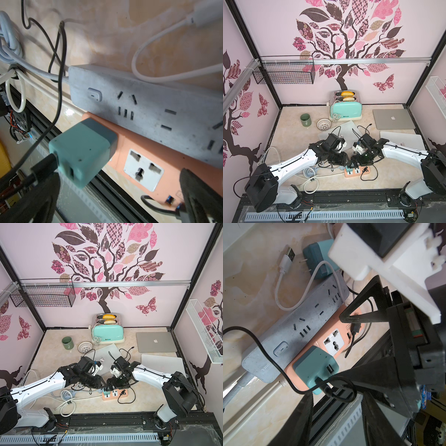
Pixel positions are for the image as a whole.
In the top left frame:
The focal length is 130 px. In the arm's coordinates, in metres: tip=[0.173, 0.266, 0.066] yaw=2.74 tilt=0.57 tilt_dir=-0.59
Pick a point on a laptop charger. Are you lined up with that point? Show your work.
Laptop charger: pixel (82, 150)
Spot straight below the gripper: (137, 156)
Gap right in the image ≈ -0.032 m
Gap up in the image ≈ 0.016 m
Image right, in the arm's axes = (cos(yaw), sin(yaw)) = (cos(2.74), sin(2.74)) = (-0.920, 0.391)
Image up, in the arm's axes = (-sin(yaw), cos(yaw)) = (-0.391, -0.920)
Move = gap right × image right + gap up × image up = -0.032 × (-0.920, 0.391) + 0.016 × (-0.391, -0.920) = (0.023, -0.027) m
Target = tip + move = (0.173, 0.266) + (0.023, -0.027) = (0.196, 0.239) m
Distance to move = √(0.023² + (-0.027)²) = 0.035 m
Lined up (within 0.02 m)? 0.035 ≥ 0.02, so no
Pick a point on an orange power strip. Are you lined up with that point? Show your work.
Orange power strip: pixel (157, 146)
Spot straight below the gripper: (137, 156)
Gap right in the image ≈ 0.016 m
Gap up in the image ≈ 0.012 m
Image right, in the arm's axes = (cos(yaw), sin(yaw)) = (cos(2.74), sin(2.74)) = (-0.920, 0.391)
Image up, in the arm's axes = (-sin(yaw), cos(yaw)) = (-0.391, -0.920)
Move = gap right × image right + gap up × image up = 0.016 × (-0.920, 0.391) + 0.012 × (-0.391, -0.920) = (-0.019, -0.005) m
Target = tip + move = (0.173, 0.266) + (-0.019, -0.005) = (0.154, 0.261) m
Distance to move = √((-0.019)² + (-0.005)²) = 0.01965 m
Lined up (within 0.02 m)? 0.01965 < 0.02, so yes
